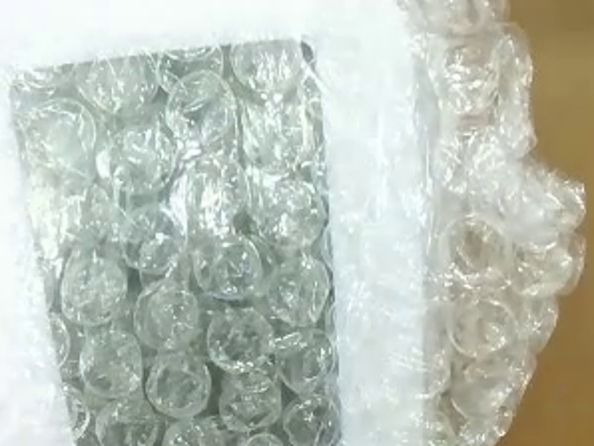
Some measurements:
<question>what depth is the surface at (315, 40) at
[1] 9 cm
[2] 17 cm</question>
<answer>1</answer>
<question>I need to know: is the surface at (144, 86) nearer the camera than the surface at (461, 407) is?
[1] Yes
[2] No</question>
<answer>1</answer>
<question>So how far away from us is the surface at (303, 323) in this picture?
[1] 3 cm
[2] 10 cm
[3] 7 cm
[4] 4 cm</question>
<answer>2</answer>
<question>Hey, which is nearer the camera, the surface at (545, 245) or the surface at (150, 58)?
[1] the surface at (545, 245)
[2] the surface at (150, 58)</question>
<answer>2</answer>
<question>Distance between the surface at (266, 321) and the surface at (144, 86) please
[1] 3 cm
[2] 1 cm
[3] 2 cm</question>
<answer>1</answer>
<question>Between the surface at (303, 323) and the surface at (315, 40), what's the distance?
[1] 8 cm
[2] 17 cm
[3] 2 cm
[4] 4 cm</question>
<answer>4</answer>
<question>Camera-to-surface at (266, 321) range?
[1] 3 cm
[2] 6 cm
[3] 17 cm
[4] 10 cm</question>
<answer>4</answer>
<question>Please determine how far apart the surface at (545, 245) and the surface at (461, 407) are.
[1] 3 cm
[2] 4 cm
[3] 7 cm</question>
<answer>1</answer>
